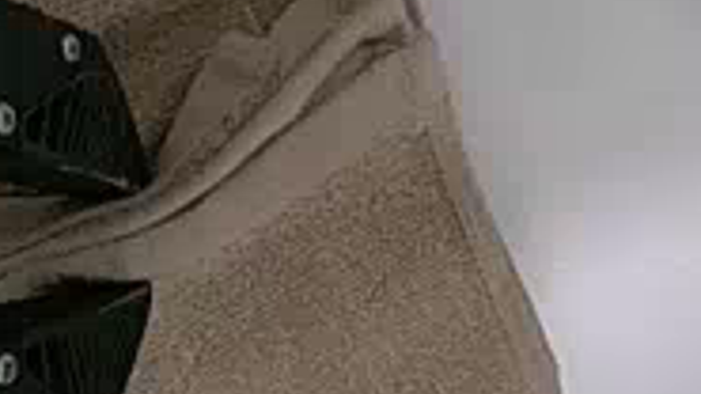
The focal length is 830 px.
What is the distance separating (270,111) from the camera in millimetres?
222

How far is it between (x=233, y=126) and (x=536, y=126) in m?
0.115

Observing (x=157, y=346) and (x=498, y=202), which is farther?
(x=498, y=202)

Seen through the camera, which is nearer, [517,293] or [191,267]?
[191,267]

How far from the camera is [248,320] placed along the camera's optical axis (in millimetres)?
245

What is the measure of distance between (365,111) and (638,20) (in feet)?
0.395

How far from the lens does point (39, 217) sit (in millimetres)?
209

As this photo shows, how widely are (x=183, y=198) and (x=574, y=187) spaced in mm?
149

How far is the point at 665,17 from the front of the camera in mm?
294

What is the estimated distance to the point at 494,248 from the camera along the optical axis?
27.1cm

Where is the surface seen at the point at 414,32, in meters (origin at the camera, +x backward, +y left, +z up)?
(-0.242, -0.019, 0.048)

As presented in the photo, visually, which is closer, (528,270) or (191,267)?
(191,267)

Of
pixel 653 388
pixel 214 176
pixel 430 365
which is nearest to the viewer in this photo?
pixel 214 176

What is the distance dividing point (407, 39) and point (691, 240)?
0.542ft

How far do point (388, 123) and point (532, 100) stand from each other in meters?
0.068

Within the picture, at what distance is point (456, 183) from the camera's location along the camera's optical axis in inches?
10.20

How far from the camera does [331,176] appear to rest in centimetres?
23.9

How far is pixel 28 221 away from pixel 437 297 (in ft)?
0.409

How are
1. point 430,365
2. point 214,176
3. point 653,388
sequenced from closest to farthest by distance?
point 214,176 < point 430,365 < point 653,388

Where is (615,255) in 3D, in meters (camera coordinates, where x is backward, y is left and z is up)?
(-0.314, -0.104, -0.023)

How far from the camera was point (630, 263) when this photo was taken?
1.044 ft

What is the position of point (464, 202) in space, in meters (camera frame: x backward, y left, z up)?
(-0.261, -0.037, -0.002)

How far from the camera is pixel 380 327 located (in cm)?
26.2
